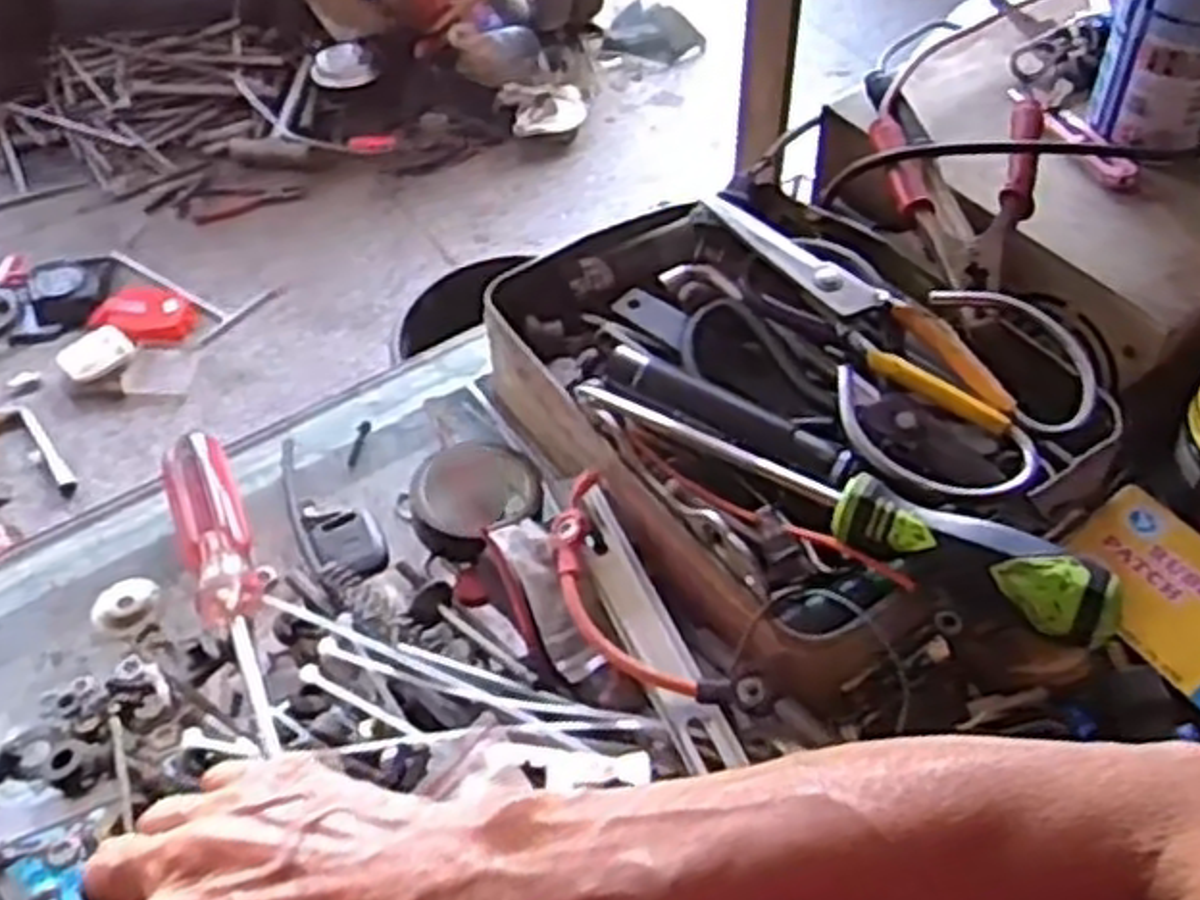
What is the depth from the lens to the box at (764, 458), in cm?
54.0
